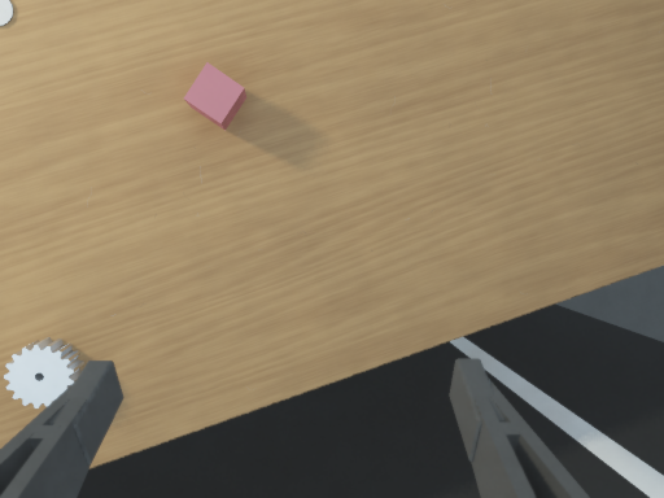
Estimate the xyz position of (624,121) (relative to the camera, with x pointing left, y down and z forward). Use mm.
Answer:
(-279, -122, 444)

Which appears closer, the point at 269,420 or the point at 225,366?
the point at 225,366

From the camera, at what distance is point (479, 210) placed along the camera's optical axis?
1.426 ft

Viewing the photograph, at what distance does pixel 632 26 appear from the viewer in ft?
1.43

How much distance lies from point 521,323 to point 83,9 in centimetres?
97.5

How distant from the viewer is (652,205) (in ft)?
1.50

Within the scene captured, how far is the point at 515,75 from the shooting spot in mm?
427

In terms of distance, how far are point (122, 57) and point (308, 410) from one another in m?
0.75

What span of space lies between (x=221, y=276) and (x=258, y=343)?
6.9 cm

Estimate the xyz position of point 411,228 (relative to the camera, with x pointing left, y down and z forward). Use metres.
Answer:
(-0.073, -0.018, 0.428)

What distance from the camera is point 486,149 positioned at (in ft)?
1.41

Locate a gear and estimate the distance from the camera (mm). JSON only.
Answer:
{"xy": [43, 371], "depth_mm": 379}

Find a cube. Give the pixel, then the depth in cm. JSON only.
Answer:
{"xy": [215, 96], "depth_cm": 36.4}

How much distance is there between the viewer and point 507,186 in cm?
43.6

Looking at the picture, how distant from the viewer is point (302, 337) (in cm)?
42.5

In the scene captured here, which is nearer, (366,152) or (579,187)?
(366,152)

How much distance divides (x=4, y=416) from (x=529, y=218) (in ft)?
1.64

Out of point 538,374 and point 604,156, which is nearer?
point 604,156

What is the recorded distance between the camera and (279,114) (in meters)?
0.40
